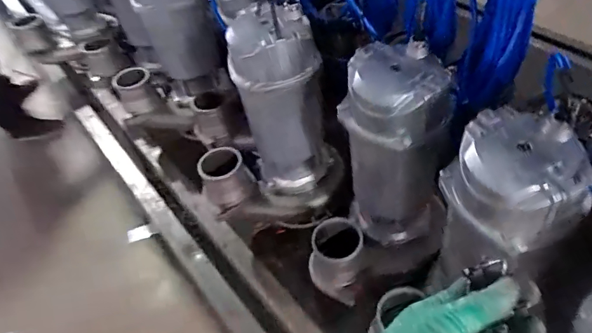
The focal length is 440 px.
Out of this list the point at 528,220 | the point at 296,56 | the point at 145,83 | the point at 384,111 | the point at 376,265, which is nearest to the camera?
the point at 528,220

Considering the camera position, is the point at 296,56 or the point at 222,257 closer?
the point at 296,56

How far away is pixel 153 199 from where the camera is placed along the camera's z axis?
97.7cm

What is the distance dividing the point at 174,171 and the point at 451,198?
720 mm

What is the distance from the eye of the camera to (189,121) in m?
1.021

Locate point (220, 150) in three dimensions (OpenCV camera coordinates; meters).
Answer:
(-0.131, -0.028, 0.797)

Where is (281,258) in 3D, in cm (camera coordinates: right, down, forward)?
(-2.4, 16.7, 81.8)

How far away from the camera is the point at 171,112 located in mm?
1014

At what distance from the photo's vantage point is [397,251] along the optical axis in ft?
2.252

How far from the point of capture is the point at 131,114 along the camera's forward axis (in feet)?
3.367

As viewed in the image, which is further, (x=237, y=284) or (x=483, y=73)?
(x=237, y=284)

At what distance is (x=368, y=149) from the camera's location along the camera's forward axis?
0.574m

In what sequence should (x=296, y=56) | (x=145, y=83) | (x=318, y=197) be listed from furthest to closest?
(x=145, y=83) > (x=318, y=197) > (x=296, y=56)

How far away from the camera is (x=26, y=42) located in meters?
1.265

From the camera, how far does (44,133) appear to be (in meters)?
2.520

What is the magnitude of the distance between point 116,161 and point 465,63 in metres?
0.831

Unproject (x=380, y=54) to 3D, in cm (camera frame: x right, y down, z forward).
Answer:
(10.5, -13.8, 53.0)

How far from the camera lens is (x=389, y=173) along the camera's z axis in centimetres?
59.0

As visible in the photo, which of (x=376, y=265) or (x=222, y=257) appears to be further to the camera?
(x=222, y=257)

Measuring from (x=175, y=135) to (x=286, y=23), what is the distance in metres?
0.504

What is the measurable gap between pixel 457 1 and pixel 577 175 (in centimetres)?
30.4

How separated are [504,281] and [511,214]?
103 millimetres

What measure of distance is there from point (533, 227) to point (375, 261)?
1.093 feet
